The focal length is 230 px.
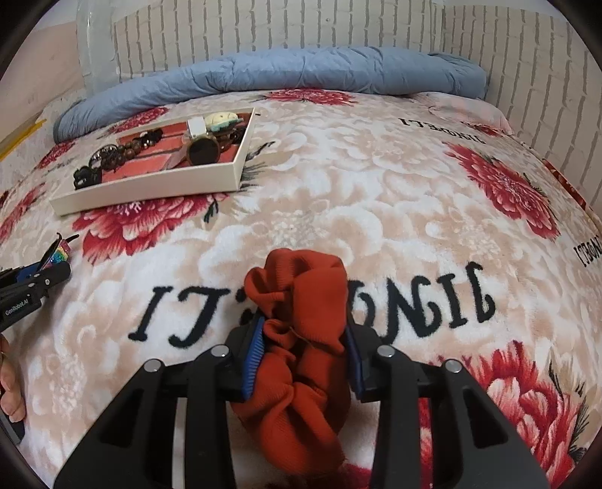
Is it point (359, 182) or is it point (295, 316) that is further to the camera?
point (359, 182)

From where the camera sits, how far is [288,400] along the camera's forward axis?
0.070 metres

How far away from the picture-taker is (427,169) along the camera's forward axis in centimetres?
27.6

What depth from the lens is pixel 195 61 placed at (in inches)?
31.97

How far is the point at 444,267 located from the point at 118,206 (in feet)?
1.195

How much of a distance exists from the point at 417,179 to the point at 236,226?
0.721 feet

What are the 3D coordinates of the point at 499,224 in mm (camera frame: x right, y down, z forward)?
(243, -27, 206)

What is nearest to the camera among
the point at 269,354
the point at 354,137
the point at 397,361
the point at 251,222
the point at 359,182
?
the point at 397,361

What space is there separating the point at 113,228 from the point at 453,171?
457mm

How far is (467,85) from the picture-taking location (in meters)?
0.534

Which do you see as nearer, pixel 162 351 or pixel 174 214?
pixel 162 351

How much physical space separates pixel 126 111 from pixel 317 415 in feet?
3.424

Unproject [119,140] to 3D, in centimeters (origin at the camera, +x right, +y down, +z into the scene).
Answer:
(-40.1, -23.3, 35.1)

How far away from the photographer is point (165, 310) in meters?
0.139

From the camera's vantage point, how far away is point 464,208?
221 millimetres

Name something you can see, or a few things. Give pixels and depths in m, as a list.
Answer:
- scrunchie (301, 339): 0.094 m
- watch (203, 151): 0.242 m

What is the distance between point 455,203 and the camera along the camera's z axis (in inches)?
8.94

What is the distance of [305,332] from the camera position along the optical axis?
88 mm
